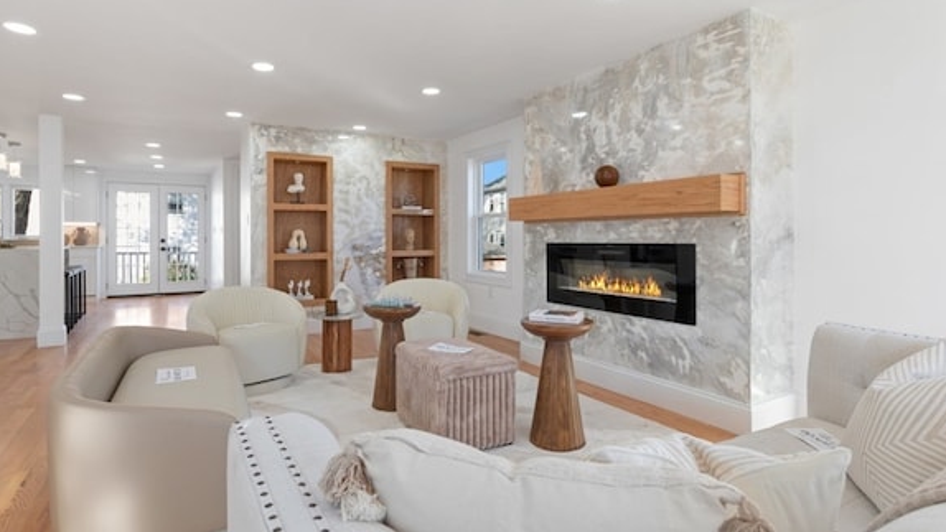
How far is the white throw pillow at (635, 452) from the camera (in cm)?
83.6
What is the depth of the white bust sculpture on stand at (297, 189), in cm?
612.1
